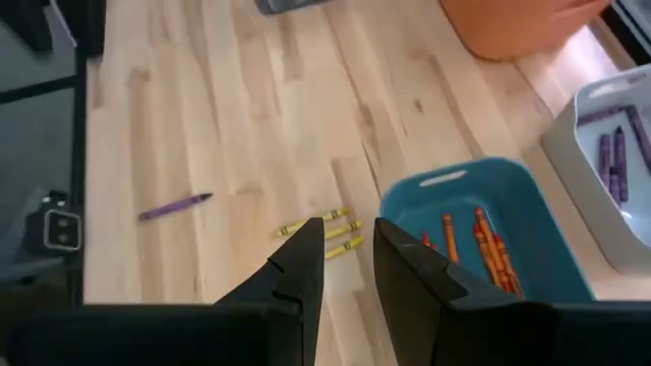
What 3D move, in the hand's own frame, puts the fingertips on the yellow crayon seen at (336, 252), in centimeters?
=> 0.4 right, 14.8 down and 22.0 forward
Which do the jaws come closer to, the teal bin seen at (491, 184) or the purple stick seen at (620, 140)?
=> teal bin
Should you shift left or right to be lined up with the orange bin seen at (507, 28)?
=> right
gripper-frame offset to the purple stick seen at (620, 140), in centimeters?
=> 32.9 right, 3.2 down and 27.0 forward
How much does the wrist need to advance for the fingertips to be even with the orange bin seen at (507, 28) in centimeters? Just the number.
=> 31.2
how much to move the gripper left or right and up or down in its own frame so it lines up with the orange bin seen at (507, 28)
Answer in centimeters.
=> 19.7 right and 8.7 up
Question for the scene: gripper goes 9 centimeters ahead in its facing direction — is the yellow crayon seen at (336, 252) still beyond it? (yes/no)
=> yes
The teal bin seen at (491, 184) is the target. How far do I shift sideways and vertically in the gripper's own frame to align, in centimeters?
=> 16.2 right and 6.6 down
